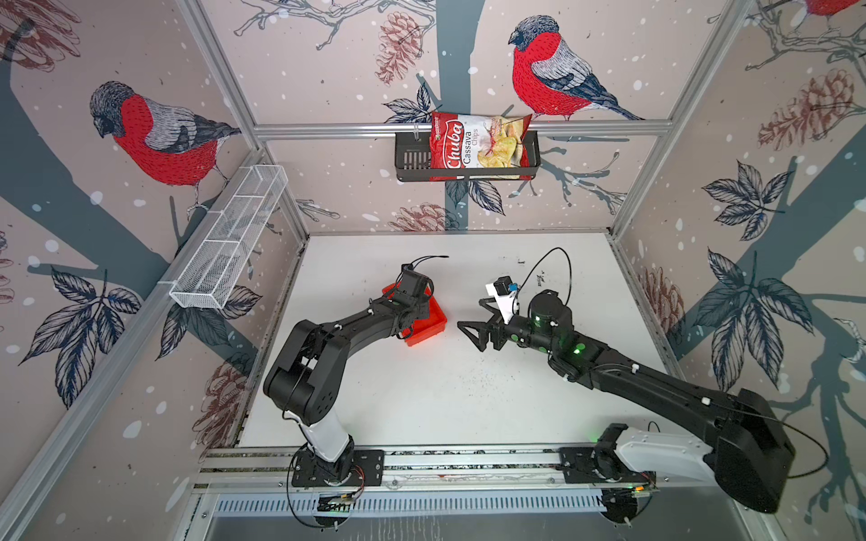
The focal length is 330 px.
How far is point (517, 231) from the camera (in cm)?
127.1
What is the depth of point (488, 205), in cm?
120.1
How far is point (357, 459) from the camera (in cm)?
75.6
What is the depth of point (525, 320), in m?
0.669
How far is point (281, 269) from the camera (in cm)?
114.7
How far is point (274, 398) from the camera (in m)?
0.480
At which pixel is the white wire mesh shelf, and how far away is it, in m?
(236, 224), 0.827 m
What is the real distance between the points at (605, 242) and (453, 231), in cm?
56.6
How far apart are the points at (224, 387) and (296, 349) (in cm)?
52.0
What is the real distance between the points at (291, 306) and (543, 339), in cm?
78.2
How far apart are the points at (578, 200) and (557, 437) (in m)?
0.780
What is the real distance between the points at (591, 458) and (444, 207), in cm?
85.9
